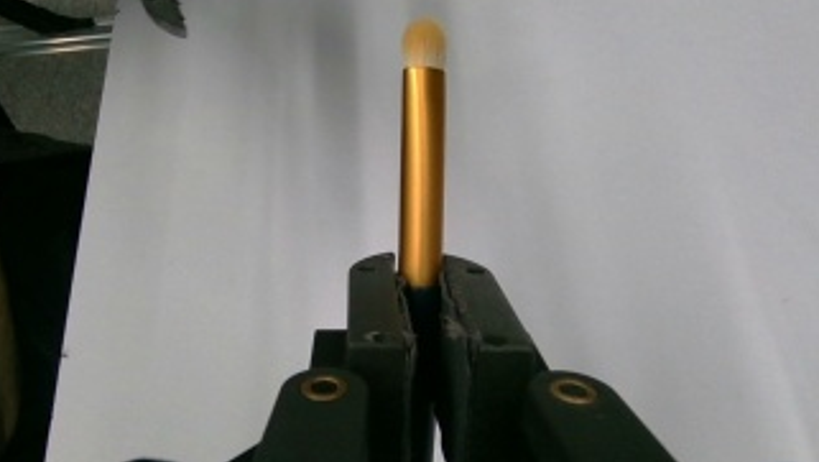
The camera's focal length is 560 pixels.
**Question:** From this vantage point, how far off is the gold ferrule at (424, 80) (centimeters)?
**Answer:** 9.3 centimeters

